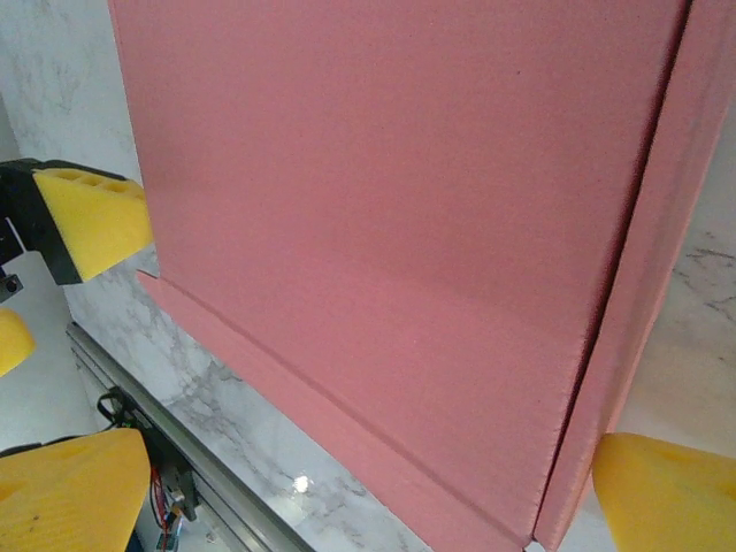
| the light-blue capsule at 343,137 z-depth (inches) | not in the image |
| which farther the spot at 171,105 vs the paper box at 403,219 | spot at 171,105 |
